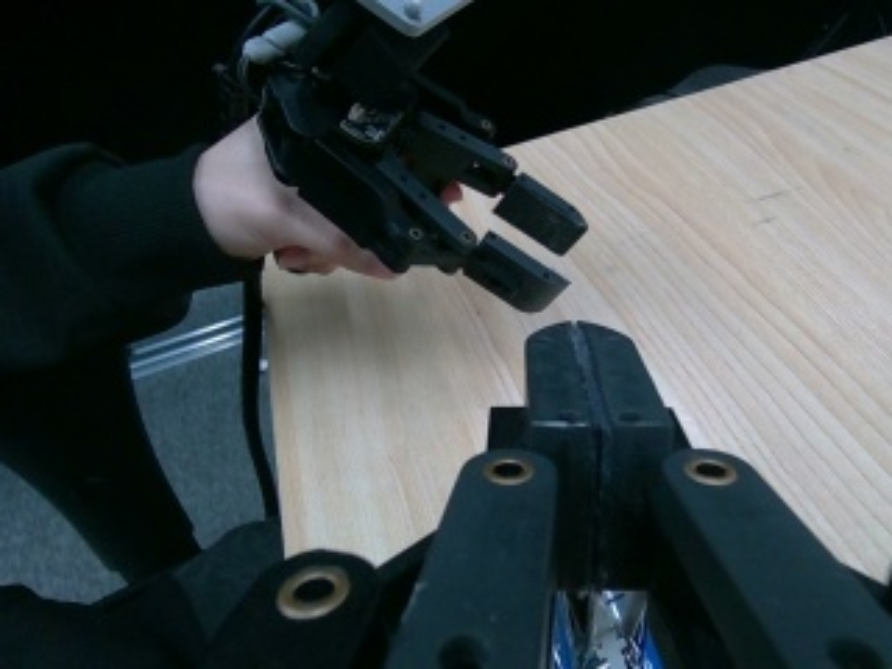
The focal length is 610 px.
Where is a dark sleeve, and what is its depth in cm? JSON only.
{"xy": [73, 243], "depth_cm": 25.7}
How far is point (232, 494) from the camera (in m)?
1.059
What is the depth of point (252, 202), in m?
0.249
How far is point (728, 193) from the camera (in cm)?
38.5
